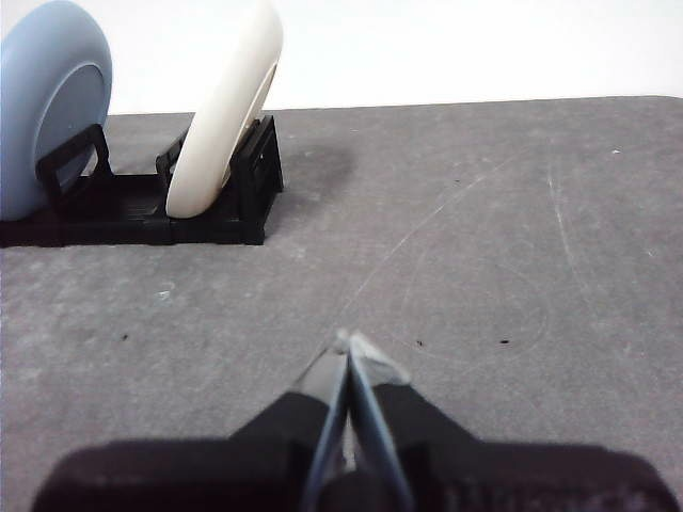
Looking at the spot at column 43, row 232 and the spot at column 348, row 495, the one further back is the spot at column 43, row 232.
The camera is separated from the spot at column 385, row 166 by 0.54 metres.
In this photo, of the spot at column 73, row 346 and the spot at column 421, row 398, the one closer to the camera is the spot at column 421, row 398.
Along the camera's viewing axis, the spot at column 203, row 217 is 0.41 metres out.
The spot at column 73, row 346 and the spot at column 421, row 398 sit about 0.30 metres from each other.
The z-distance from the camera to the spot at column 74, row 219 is 0.43 metres.
